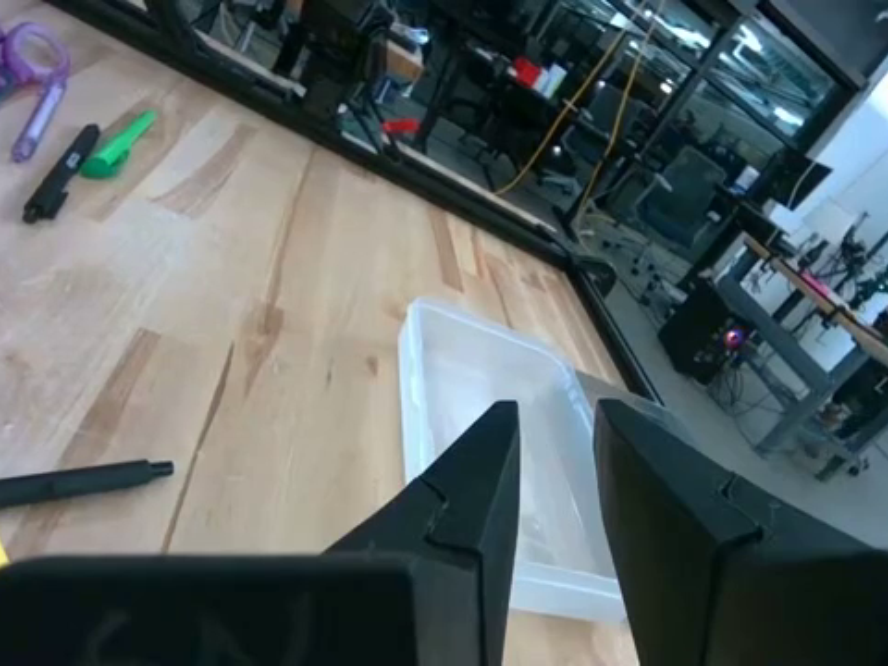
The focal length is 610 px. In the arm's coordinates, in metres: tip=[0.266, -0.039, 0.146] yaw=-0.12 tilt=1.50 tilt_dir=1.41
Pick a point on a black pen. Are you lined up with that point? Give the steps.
Black pen: at (45, 202)
Where the gripper would land if lowered vertically: below the image
Error right in the image ≈ -0.219 m
Error up in the image ≈ 0.227 m
Image right, in the arm's axes = (cos(yaw), sin(yaw)) = (cos(-0.12), sin(-0.12)) = (0.993, -0.120)
Image up, in the arm's axes = (-sin(yaw), cos(yaw)) = (0.120, 0.993)
Move = error right · image right + error up · image up = -0.219 · (0.993, -0.120) + 0.227 · (0.120, 0.993) = (-0.190, 0.252) m
Goal = tip + move = (0.266, -0.039) + (-0.190, 0.252) = (0.076, 0.213) m
Length of the move = √((-0.190)² + 0.252²) = 0.316 m
Lined up (within 0.02 m)? 0.316 ≥ 0.02, so no
